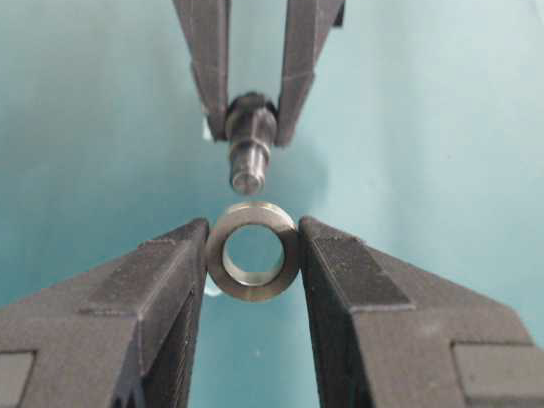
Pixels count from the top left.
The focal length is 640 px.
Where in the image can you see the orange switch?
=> can't see any orange switch
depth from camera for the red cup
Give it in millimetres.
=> red cup not found
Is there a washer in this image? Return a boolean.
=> true
